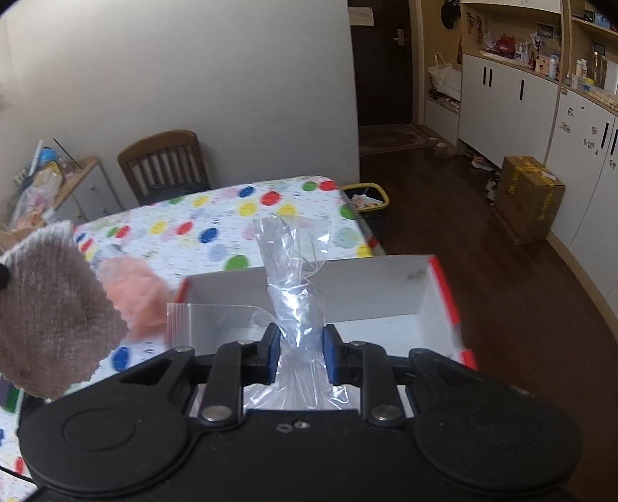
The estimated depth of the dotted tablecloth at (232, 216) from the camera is fifty-six centimetres.
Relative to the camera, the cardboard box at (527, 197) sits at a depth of one hundred nineteen centimetres.
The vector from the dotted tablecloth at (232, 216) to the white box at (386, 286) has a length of thirty-six centimetres.
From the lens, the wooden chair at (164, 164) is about one hundred nineteen centimetres away.
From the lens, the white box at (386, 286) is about thirty-one centimetres away.
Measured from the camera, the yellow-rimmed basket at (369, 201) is one hundred thirty-six centimetres away.
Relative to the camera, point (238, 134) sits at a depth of one hundred eighteen centimetres.
